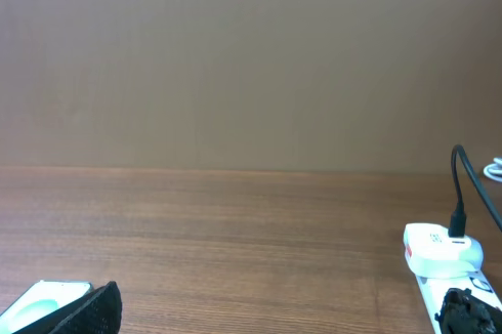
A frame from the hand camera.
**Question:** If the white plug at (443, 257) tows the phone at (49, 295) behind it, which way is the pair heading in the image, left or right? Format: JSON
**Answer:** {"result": "right"}

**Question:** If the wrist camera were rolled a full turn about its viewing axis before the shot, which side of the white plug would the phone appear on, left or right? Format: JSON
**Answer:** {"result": "left"}

